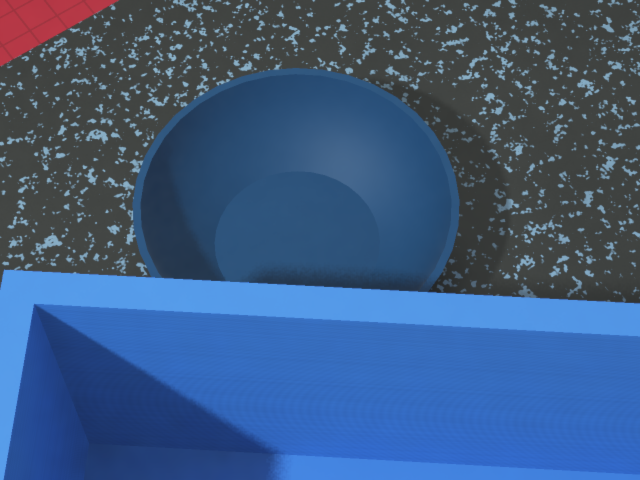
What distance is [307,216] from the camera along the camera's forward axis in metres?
0.579

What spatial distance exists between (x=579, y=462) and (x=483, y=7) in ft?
0.712

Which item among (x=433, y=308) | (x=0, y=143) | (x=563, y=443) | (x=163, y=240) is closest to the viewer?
(x=433, y=308)

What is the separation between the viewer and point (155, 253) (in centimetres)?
54.4

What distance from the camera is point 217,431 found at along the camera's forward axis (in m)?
0.516

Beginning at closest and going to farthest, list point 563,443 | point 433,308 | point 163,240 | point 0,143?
point 433,308 → point 563,443 → point 163,240 → point 0,143

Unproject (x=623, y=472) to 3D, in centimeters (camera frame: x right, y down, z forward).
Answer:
(11.1, 8.5, 52.8)

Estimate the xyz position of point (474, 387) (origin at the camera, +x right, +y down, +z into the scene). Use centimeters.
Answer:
(5.0, 4.8, 46.7)

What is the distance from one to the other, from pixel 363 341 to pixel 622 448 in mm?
121

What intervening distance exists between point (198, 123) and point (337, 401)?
0.472 feet

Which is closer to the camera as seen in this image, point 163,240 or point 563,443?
point 563,443

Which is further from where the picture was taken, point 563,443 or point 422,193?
point 422,193

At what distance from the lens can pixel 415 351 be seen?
1.462 feet

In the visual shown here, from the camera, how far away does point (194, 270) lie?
56.0 centimetres

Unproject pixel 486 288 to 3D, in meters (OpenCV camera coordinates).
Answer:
(0.066, 0.019, 0.569)

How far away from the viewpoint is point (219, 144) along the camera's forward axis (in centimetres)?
58.1

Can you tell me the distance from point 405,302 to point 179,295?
6.8 centimetres

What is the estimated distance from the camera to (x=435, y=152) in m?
0.558

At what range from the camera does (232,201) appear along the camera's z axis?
58.3 centimetres

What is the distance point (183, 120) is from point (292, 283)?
0.077m

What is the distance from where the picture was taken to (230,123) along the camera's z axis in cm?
58.1

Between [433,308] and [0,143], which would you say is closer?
[433,308]

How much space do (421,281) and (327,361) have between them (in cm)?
9.4
